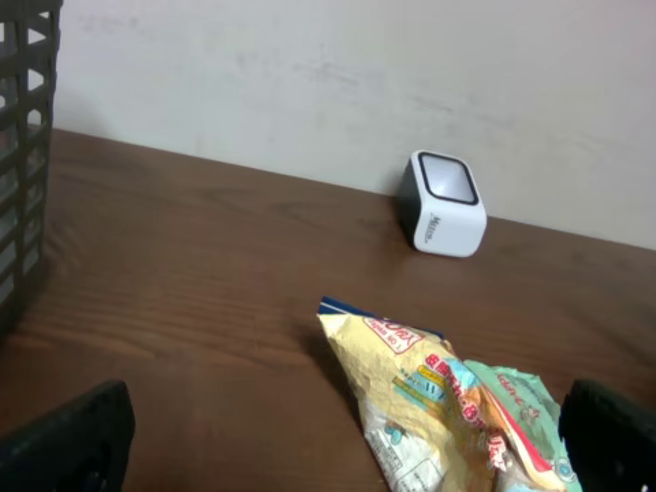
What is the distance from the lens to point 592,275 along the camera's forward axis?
60.0cm

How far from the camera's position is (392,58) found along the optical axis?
1.806ft

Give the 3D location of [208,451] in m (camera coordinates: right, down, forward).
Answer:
(-0.068, 0.118, 0.255)

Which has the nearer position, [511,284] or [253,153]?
[511,284]

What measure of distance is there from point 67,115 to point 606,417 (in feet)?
2.08

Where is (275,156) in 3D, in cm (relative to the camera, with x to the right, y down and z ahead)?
(-7.0, -12.1, 60.3)

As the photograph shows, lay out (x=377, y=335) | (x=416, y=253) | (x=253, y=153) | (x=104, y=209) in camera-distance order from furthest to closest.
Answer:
(x=253, y=153) → (x=416, y=253) → (x=104, y=209) → (x=377, y=335)

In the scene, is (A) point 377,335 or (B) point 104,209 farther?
(B) point 104,209

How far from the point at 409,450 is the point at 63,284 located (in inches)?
10.64

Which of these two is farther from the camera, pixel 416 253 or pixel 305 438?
pixel 416 253

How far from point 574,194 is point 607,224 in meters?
0.09

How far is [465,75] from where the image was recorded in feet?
1.86

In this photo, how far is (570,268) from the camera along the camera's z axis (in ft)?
1.98

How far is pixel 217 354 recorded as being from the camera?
0.32 meters

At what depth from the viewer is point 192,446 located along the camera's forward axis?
25.5 centimetres

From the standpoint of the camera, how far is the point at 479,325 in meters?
0.43

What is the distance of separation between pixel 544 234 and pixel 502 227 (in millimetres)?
78

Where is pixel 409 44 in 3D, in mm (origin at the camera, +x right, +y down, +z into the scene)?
(101, -249, 544)

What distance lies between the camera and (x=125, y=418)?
3.74 inches

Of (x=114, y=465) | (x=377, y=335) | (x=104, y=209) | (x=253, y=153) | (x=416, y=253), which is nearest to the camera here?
(x=114, y=465)

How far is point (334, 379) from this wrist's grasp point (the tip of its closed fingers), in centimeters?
23.8

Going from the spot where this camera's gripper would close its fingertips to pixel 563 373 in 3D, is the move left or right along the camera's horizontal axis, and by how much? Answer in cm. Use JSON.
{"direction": "right", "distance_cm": 21.5}

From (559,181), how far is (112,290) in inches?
24.26

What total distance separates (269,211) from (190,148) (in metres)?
0.16

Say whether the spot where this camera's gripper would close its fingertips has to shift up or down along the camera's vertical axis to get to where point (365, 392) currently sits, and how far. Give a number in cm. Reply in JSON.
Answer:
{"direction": "down", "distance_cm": 5.7}

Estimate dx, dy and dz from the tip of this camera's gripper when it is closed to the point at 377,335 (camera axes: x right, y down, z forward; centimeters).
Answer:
(2.8, 2.1, 17.6)

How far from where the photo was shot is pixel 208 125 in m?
0.57
